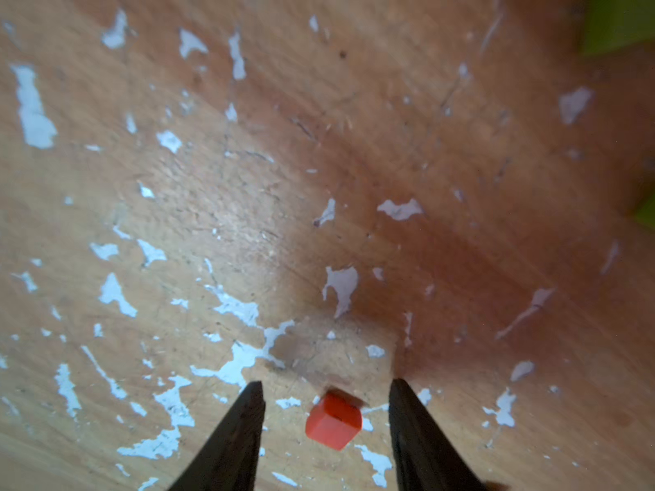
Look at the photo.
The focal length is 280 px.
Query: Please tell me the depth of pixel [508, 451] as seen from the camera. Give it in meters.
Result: 0.116 m
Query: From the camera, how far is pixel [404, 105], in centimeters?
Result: 6.6 cm
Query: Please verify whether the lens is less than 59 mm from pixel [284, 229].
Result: no
